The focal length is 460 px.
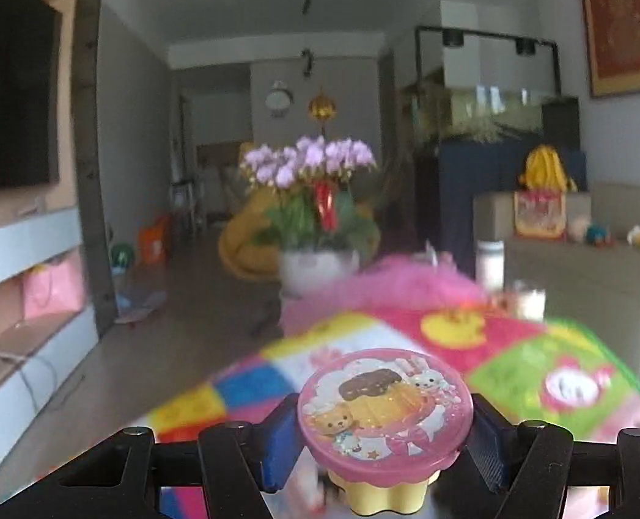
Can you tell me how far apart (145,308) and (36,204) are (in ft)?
3.46

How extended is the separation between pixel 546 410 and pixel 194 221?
5.31 m

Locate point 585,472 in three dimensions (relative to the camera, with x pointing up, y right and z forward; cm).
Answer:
(-4.5, 5.5, 7.7)

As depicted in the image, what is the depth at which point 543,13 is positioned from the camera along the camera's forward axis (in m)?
2.55

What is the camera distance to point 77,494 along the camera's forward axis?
0.213 feet

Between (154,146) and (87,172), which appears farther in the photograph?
(154,146)

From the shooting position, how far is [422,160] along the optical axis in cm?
255.6

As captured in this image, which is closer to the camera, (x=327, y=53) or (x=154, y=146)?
(x=154, y=146)

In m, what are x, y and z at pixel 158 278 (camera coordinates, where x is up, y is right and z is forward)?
(-0.139, -1.319, 3.569)

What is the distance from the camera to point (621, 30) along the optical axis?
187.5cm

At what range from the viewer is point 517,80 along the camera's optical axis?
286.2 centimetres

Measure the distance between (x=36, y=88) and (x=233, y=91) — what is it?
4125 mm

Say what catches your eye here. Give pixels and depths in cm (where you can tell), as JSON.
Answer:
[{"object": "cupcake-shaped toy box", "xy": [385, 421], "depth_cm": 11.9}, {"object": "colourful play mat", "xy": [535, 372], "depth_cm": 55.8}, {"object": "white bottle", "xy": [490, 261], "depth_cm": 98.8}, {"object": "glass jar", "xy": [529, 300]}]

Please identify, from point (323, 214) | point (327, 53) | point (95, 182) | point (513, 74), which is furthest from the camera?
point (327, 53)

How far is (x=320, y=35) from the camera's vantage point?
528.3cm

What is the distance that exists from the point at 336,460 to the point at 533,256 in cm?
180.4

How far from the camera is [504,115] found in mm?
2561

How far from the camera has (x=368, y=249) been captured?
1.29 m
